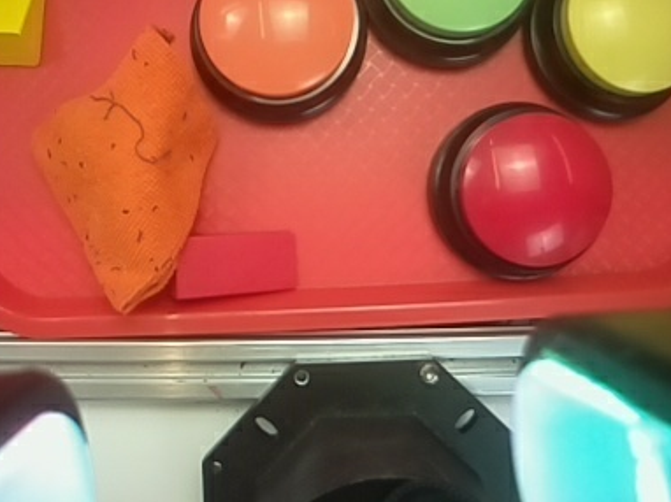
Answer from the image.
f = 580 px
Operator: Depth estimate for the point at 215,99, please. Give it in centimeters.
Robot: about 28.8 cm
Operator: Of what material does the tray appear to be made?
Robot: The tray appears to be made of plastic.
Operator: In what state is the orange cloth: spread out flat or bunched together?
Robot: The orange cloth is bunched together.
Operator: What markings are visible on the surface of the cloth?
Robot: Small dark specks and a dark, curly thread
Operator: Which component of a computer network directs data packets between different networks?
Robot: A router
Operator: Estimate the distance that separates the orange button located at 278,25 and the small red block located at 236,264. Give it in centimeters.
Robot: about 11.5 cm
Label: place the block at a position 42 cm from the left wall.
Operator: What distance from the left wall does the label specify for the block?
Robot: The label specifies a distance of 42 cm.
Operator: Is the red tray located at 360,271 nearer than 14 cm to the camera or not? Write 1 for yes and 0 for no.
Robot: 0
